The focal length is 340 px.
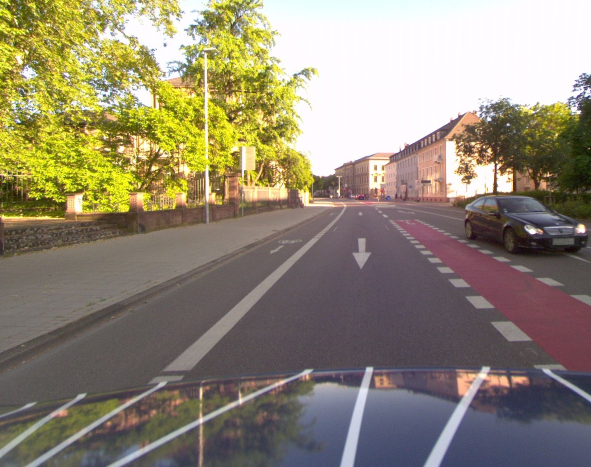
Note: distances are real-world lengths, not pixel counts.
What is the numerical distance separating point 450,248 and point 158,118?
1427 cm

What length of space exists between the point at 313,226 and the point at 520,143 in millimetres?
20894

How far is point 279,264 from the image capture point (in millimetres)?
8661

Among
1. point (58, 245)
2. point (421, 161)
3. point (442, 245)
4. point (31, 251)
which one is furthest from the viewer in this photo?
point (421, 161)

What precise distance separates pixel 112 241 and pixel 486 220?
1164cm

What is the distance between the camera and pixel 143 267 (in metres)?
8.61

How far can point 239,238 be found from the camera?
13.3 meters

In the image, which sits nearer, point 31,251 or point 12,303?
point 12,303

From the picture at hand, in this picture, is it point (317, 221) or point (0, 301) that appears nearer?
point (0, 301)

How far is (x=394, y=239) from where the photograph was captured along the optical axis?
11.7m

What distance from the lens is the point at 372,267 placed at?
7565mm

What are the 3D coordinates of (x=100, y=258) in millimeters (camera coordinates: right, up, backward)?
(-4645, -534, -9948)

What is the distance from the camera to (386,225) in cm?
1695

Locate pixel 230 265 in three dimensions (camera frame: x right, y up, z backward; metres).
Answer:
(-1.45, -0.74, -9.03)

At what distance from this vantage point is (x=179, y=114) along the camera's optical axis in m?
17.5

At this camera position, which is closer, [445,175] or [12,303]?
[12,303]

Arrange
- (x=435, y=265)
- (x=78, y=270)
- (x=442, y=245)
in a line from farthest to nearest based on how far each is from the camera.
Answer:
(x=442, y=245) > (x=78, y=270) > (x=435, y=265)

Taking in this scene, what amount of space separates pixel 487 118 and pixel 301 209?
19446mm

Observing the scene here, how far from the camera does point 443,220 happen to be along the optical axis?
18.3 metres

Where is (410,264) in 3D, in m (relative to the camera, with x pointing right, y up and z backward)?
(2.66, -0.73, -7.60)

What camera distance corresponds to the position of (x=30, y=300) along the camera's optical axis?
646 cm

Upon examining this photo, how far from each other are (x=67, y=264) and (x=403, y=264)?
7.56 metres

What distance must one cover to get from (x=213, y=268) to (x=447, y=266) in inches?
206
